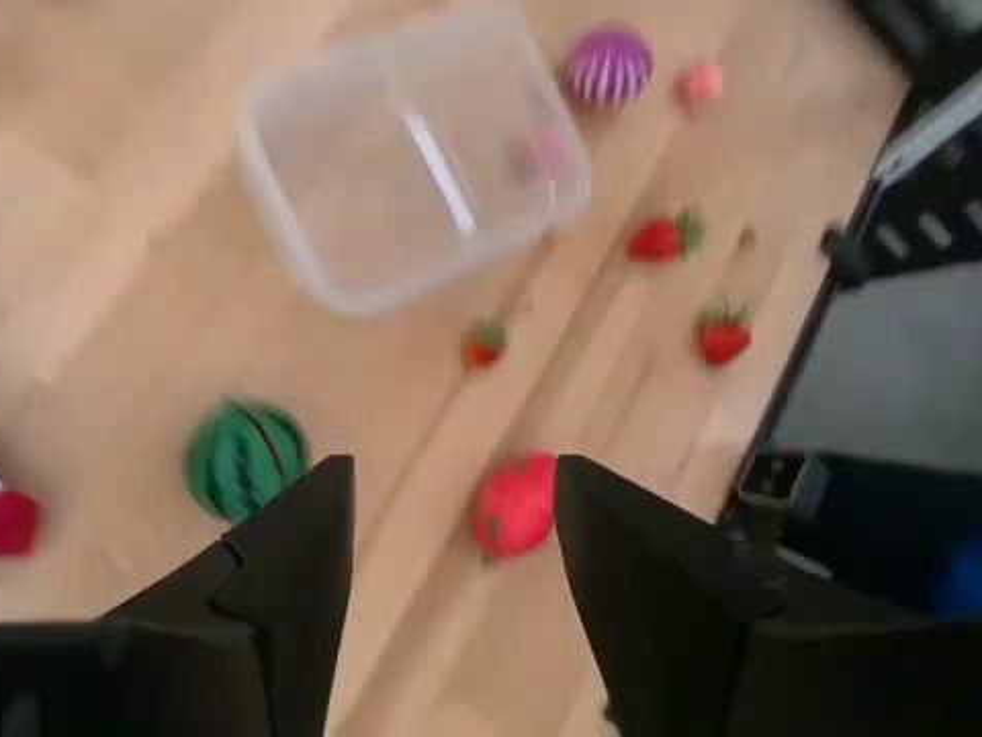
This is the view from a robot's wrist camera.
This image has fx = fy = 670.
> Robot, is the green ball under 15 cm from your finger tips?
No.
